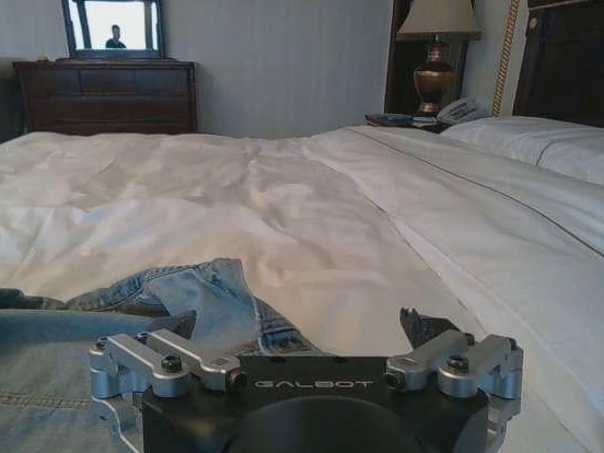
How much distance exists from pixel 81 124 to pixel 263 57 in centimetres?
145.0

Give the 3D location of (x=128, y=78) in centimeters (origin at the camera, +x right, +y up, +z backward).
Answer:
(-115.8, 99.2, -277.6)

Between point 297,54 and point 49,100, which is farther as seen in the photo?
point 297,54

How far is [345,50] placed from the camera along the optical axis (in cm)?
343.9

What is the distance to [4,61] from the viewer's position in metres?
2.575

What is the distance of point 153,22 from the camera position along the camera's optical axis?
3.081 m

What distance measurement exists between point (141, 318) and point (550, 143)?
131.6 cm

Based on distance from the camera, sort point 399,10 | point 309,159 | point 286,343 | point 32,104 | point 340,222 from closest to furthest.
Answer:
1. point 286,343
2. point 340,222
3. point 309,159
4. point 32,104
5. point 399,10

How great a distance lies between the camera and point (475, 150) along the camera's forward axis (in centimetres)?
106.2

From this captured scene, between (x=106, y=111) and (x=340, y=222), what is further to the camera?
(x=106, y=111)

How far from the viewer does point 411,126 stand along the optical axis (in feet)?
6.925

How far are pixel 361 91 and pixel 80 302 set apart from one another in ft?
11.186

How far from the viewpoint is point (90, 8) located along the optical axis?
2970 millimetres

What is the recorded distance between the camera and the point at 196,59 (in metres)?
3.249

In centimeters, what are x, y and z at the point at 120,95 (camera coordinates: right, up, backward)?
(-122.0, 88.4, -280.3)

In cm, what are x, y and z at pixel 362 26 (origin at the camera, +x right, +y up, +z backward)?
(48.1, 158.9, -339.6)

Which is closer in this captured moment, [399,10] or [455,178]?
[455,178]

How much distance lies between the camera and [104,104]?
9.181 feet

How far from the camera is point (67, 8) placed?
2935 millimetres

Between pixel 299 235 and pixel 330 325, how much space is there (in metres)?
0.251

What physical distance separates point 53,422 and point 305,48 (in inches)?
134.94

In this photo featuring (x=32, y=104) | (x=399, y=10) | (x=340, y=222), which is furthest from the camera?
(x=399, y=10)

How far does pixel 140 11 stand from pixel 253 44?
2.812 ft
